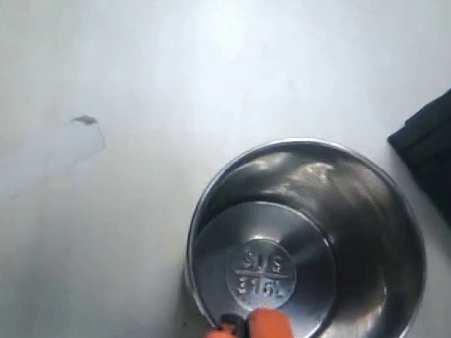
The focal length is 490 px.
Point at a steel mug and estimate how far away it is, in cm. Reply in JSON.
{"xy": [308, 255], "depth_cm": 24.6}
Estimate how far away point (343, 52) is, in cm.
28.0
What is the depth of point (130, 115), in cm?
24.8
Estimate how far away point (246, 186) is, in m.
0.218
